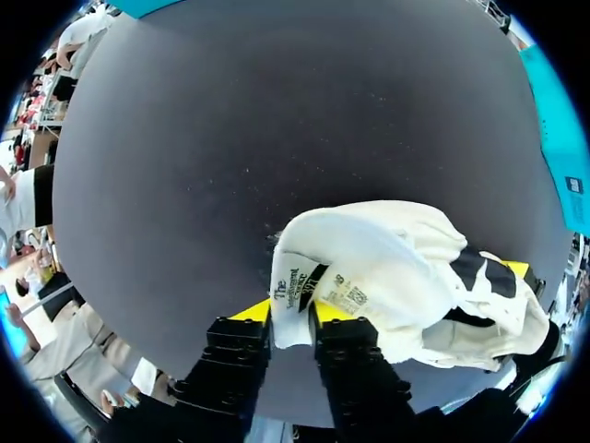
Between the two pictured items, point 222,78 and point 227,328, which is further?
point 222,78

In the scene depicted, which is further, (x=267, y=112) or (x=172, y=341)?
(x=172, y=341)

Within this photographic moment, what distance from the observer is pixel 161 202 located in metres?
0.159

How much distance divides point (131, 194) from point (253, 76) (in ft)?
0.581

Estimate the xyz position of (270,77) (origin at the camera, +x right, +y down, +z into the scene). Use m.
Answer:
(-0.019, -0.123, 0.127)

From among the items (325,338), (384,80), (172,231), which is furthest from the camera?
(172,231)

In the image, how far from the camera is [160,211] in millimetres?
161

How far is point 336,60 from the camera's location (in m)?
0.118

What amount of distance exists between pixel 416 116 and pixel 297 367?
0.934 feet

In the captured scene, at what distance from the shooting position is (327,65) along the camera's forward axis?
121 millimetres

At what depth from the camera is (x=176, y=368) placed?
0.222 m

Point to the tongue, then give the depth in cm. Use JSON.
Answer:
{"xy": [295, 277], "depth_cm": 10.3}

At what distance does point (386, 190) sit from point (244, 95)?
0.139 m

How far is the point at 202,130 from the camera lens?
0.141 metres

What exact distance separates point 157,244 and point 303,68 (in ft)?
0.715

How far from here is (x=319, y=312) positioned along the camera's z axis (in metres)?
0.100

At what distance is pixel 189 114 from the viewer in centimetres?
13.9

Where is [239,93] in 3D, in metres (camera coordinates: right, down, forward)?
(-0.046, -0.111, 0.132)
